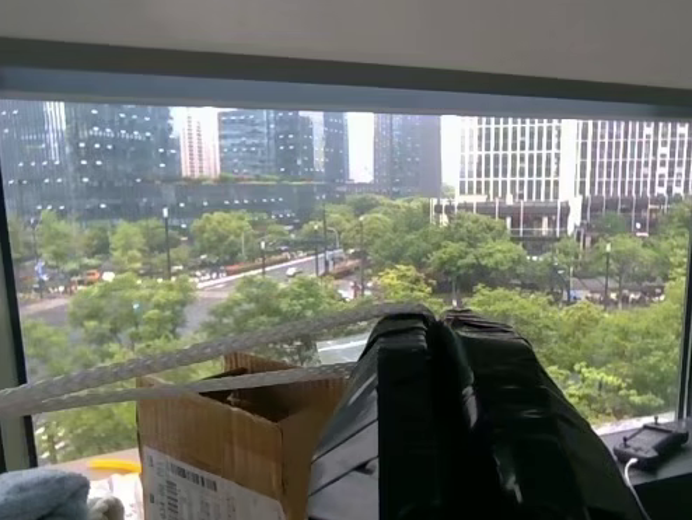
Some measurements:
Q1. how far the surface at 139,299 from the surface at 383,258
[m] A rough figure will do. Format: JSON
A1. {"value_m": 0.30}

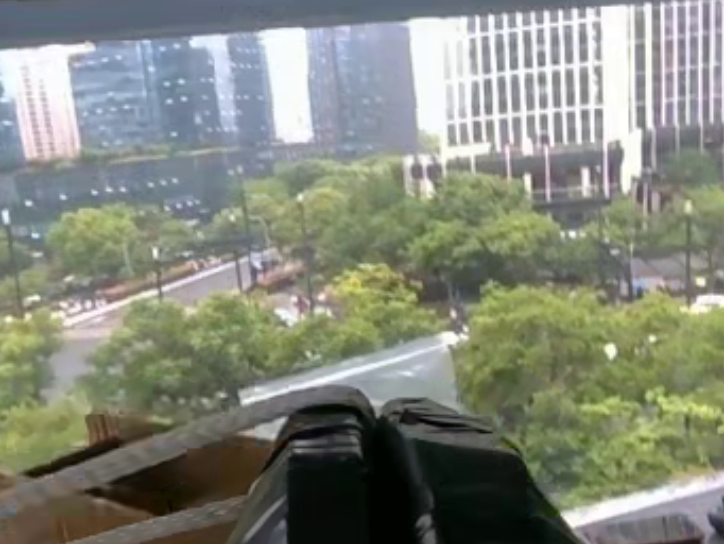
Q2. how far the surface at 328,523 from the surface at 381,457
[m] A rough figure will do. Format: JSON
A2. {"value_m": 0.02}

